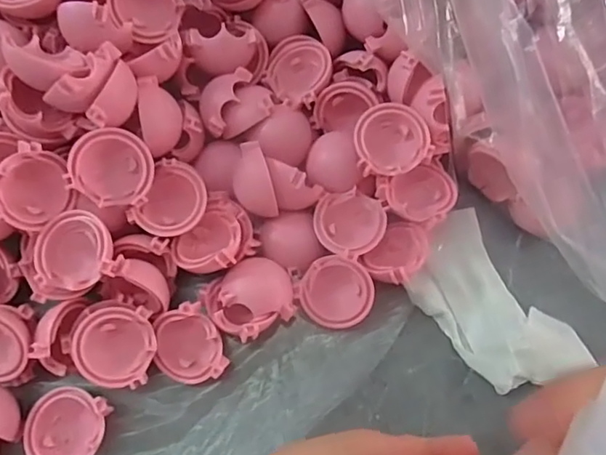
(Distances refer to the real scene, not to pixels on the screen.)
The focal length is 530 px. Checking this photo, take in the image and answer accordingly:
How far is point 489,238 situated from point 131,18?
0.585 ft

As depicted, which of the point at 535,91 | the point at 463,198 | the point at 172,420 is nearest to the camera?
the point at 535,91

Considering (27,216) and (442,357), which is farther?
(442,357)

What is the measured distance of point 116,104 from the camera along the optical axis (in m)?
0.198

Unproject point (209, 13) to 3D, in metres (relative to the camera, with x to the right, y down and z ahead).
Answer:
(-0.041, -0.093, 0.230)

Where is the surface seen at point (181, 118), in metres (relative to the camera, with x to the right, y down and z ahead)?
(-0.051, -0.046, 0.222)

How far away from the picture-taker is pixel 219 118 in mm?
222

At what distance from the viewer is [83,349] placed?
0.645 feet

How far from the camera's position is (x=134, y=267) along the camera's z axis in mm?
199

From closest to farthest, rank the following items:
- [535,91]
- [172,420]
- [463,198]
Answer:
[535,91] → [172,420] → [463,198]

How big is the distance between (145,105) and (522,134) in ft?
0.474

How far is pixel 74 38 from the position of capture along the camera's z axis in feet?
0.682

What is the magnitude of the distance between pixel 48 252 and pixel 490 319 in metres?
0.178

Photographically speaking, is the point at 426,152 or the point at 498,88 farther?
the point at 426,152

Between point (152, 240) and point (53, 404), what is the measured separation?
2.93 inches

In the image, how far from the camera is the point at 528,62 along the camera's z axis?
0.184 meters

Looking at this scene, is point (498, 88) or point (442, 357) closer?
point (498, 88)

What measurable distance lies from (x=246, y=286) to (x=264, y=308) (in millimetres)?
11

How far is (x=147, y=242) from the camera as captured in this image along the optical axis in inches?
8.08

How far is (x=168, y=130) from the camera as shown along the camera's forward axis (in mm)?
217

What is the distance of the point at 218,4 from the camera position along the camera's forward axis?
231mm

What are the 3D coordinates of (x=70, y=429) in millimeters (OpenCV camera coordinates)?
(-91, 79, 206)

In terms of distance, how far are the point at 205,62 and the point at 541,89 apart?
0.135m
